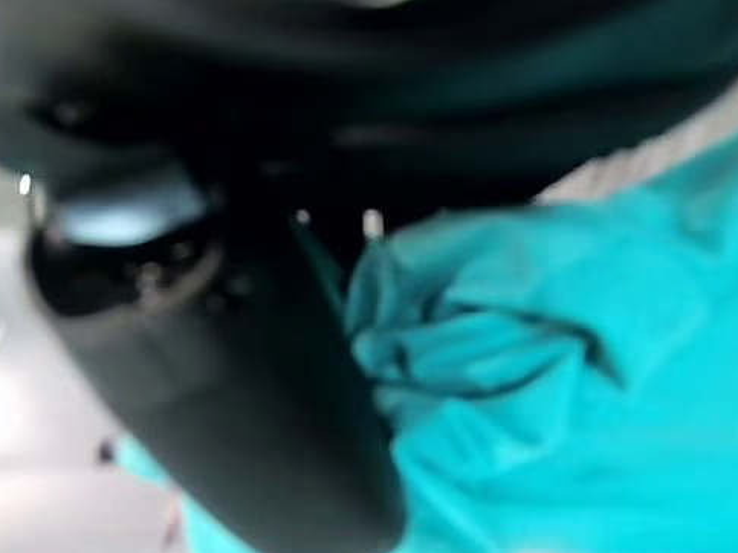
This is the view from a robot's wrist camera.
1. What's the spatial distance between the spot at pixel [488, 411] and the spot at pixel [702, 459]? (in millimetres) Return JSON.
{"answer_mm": 75}
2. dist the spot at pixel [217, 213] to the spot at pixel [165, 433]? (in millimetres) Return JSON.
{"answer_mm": 32}
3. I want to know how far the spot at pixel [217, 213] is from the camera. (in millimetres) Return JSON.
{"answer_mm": 65}
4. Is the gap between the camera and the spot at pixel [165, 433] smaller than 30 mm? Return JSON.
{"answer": false}
